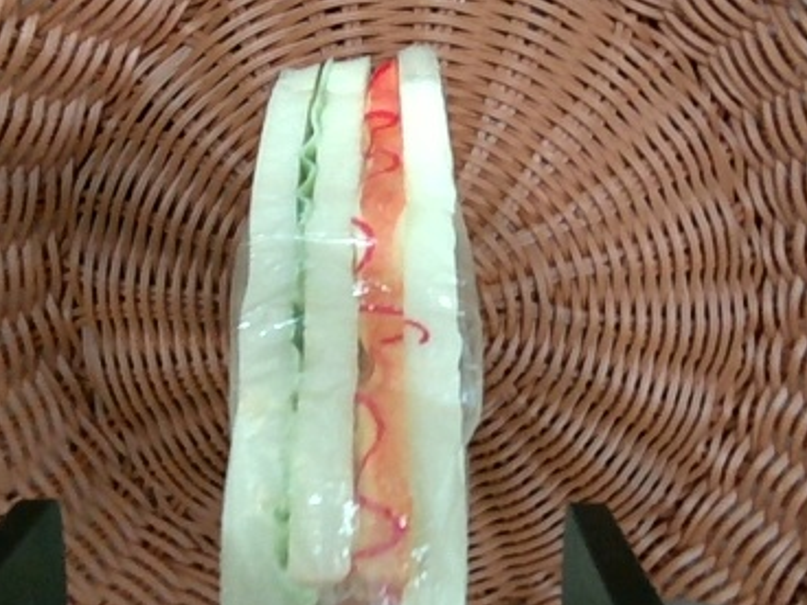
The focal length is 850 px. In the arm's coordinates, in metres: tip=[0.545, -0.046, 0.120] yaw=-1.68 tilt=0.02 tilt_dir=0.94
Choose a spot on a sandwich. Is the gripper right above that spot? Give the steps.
Sandwich: at (345, 343)
Spot straight below the gripper: (321, 509)
Gap right in the picture ≈ 0.004 m
Gap up in the picture ≈ 0.028 m
Picture right, in the arm's axes = (cos(yaw), sin(yaw)) = (cos(-1.68), sin(-1.68)) = (-0.109, -0.994)
Picture up, in the arm's axes = (-sin(yaw), cos(yaw)) = (0.994, -0.109)
Move = gap right * picture right + gap up * picture up = 0.004 * (-0.109, -0.994) + 0.028 * (0.994, -0.109) = (0.027, -0.007) m
New position = tip + move = (0.545, -0.046) + (0.027, -0.007) = (0.572, -0.053) m
Distance to move = sqrt(0.027^2 + (-0.007)^2) = 0.028 m
Lined up (within 0.02 m)? 0.028 >= 0.02, so no
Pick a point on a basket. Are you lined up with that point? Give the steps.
Basket: at (707, 257)
Spot straight below the gripper: (321, 509)
Gap right in the picture ≈ 0.110 m
Gap up in the picture ≈ 0.031 m
Picture right, in the arm's axes = (cos(yaw), sin(yaw)) = (cos(-1.68), sin(-1.68)) = (-0.109, -0.994)
Picture up, in the arm's axes = (-sin(yaw), cos(yaw)) = (0.994, -0.109)
Move = gap right * picture right + gap up * picture up = 0.110 * (-0.109, -0.994) + 0.031 * (0.994, -0.109) = (0.019, -0.113) m
New position = tip + move = (0.545, -0.046) + (0.019, -0.113) = (0.564, -0.159) m
Distance to move = sqrt(0.019^2 + (-0.113)^2) = 0.115 m
Lined up (within 0.02 m)? 0.115 >= 0.02, so no
